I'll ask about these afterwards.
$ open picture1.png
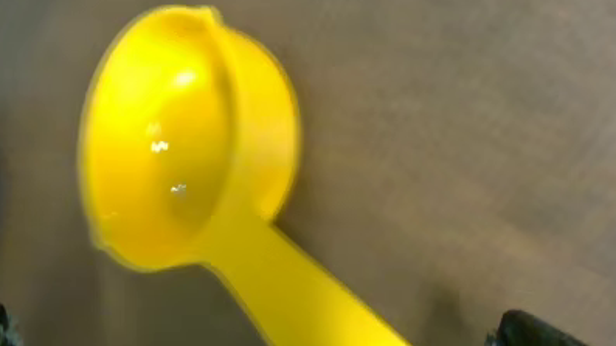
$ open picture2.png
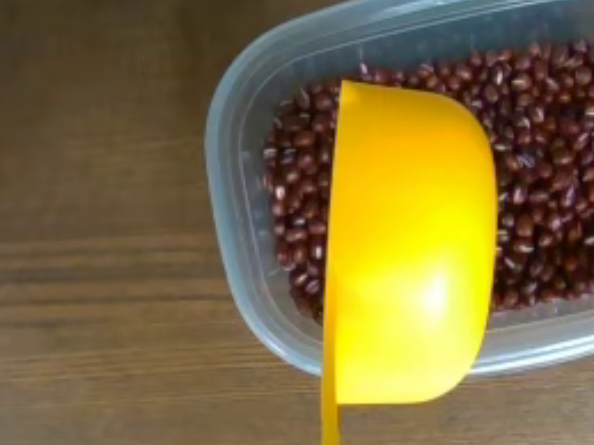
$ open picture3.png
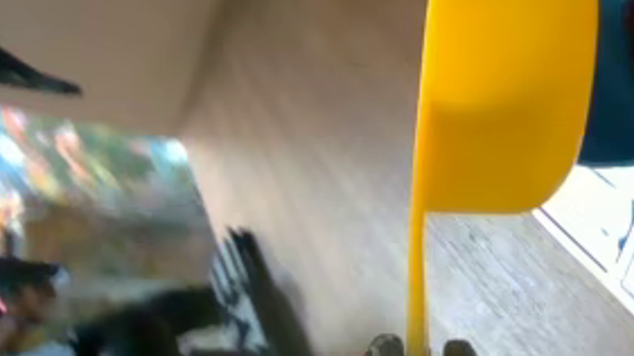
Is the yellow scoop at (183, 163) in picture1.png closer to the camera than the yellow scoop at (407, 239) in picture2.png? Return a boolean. false
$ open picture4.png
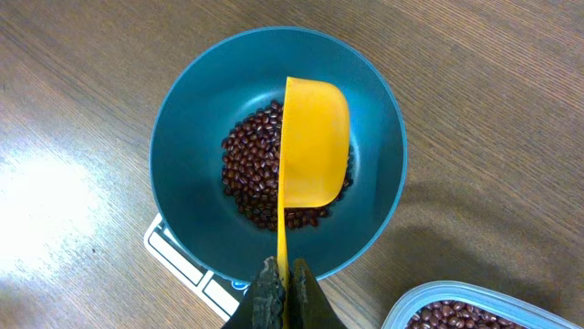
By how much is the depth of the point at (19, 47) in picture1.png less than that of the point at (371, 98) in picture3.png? 40.8 cm
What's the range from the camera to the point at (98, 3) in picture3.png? 100.1 cm
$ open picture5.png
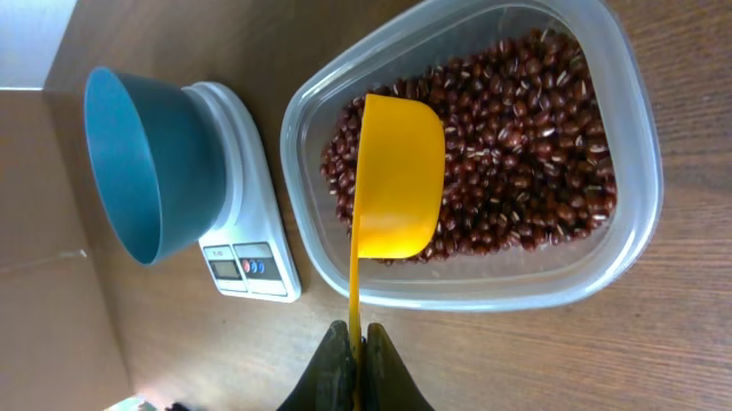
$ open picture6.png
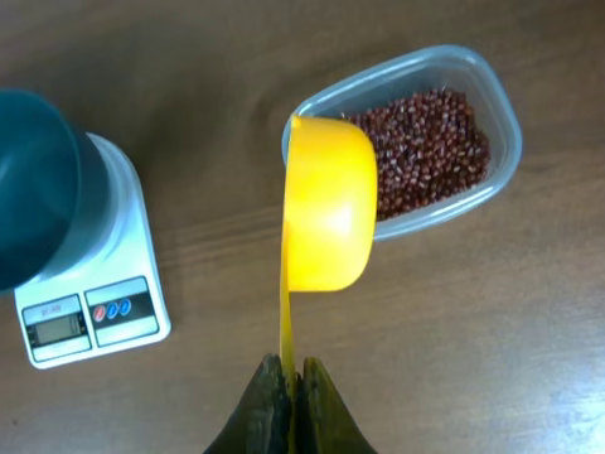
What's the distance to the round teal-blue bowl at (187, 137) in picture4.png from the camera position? 22.8 cm
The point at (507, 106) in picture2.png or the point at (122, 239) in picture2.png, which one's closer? the point at (507, 106) in picture2.png
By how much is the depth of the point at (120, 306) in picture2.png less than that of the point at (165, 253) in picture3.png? 260.1 cm
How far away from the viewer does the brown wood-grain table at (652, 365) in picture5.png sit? 17.5 cm
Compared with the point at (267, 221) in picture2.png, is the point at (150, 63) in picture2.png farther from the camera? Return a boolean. true
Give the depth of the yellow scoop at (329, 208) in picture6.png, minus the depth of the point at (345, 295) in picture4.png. -15.3 cm
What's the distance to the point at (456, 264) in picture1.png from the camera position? 12.6 cm
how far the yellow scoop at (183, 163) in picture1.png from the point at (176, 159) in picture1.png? 0.3 cm
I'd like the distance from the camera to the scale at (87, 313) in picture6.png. 38.9 cm
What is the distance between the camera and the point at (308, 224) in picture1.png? 14.2 cm
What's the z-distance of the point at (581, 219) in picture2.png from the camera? 25.2 cm
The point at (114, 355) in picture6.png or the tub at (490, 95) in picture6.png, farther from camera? the point at (114, 355) in picture6.png
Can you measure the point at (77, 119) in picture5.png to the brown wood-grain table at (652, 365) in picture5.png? 97.2 cm
